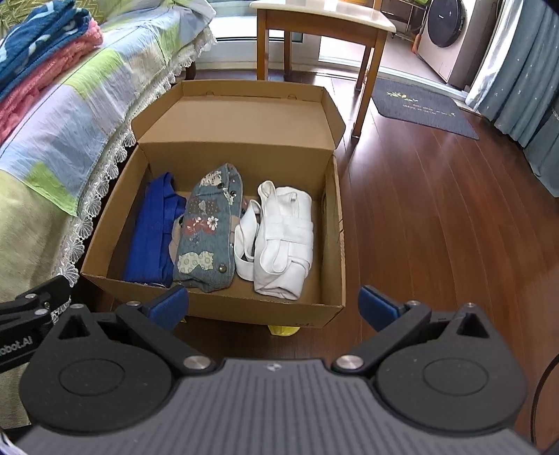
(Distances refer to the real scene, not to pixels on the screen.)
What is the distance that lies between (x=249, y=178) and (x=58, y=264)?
0.374m

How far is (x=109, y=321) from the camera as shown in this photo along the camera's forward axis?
0.075 meters

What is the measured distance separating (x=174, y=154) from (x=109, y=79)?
236 millimetres

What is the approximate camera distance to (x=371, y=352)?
0.201 feet

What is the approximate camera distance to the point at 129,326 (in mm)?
72

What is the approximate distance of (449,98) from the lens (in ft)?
3.784

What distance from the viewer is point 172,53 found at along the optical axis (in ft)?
1.771

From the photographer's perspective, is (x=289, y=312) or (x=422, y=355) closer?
(x=422, y=355)

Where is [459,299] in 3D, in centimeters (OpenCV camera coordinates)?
(52.2, 18.1, 55.3)

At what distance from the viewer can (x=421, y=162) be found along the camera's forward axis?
0.816m

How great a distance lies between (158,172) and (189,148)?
9.0 centimetres

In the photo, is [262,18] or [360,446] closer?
[360,446]

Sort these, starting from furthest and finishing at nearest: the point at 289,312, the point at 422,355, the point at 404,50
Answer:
the point at 404,50
the point at 289,312
the point at 422,355

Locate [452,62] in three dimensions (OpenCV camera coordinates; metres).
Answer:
(1.205, -1.126, 1.102)

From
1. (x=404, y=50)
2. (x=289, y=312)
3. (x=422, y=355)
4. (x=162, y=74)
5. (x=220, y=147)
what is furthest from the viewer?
(x=404, y=50)

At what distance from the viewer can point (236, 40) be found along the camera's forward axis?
1020 millimetres

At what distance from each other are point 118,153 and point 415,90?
4.831 ft

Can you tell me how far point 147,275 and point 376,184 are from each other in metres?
0.680

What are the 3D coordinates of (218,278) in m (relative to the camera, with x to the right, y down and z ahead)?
(-0.070, 0.061, 0.343)

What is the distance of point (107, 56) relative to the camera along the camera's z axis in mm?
356

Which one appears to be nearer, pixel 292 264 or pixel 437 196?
pixel 292 264

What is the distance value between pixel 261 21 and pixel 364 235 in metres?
0.636

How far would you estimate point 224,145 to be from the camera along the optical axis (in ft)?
1.215
